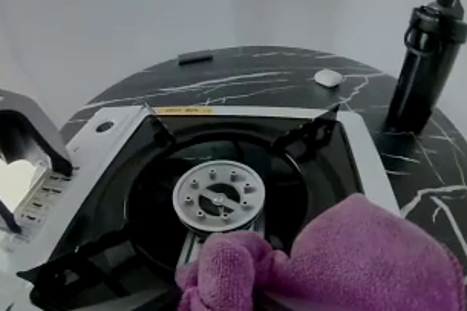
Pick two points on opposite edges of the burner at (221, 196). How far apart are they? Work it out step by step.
Real span ≈ 6.7 cm
Edge pixels: (173, 196), (264, 196)
Span in the image = 264 - 173 = 91 px
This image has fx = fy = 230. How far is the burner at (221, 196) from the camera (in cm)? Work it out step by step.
Depth = focal length × real span / span in the image = 230 × 6.7 / 91 = 16.9 cm
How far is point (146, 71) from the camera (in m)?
0.631
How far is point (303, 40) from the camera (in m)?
0.852
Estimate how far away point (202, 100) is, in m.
0.452
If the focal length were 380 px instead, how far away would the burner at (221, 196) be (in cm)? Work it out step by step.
Depth = focal length × real span / span in the image = 380 × 6.7 / 91 = 28.0 cm
